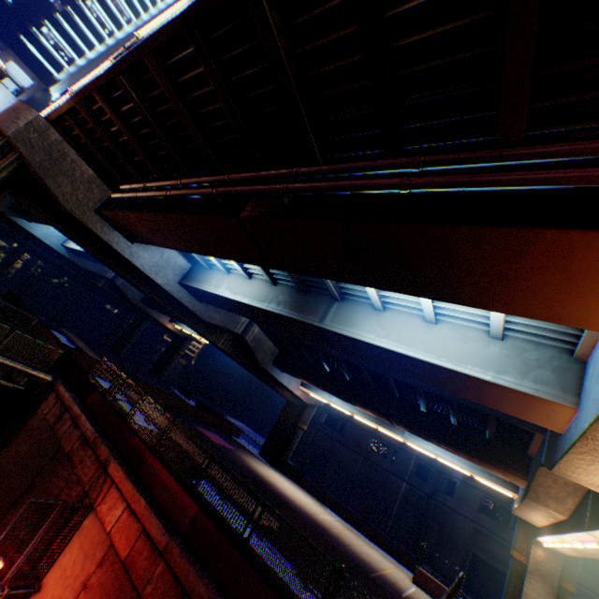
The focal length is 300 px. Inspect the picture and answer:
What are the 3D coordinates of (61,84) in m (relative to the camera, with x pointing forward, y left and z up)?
(41.47, 32.98, 29.74)

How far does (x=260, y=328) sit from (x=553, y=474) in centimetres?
1838

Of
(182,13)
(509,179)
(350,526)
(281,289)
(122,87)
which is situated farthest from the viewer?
(350,526)

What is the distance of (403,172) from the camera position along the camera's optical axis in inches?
217

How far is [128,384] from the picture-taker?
2416 cm

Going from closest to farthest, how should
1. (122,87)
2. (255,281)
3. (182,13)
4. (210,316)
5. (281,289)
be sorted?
(182,13)
(122,87)
(281,289)
(255,281)
(210,316)

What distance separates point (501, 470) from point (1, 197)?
26384mm

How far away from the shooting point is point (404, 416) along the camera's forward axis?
18578 millimetres

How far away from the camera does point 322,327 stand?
36.7ft

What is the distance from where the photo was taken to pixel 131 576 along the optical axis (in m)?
8.41

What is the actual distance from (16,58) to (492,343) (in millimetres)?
59736

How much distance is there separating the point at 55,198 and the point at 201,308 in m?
9.04

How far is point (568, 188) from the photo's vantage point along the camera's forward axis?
152 inches

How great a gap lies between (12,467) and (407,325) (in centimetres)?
1821

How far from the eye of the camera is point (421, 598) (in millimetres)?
17000

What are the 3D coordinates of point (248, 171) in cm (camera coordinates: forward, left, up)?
(845, 144, 361)

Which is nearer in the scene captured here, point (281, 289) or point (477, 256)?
point (477, 256)

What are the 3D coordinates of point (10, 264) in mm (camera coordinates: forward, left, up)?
(79375, 76522, 9302)

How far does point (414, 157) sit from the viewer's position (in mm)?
5031

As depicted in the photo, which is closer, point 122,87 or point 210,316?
point 122,87

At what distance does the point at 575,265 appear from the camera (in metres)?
3.88

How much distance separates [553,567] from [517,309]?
25000 millimetres
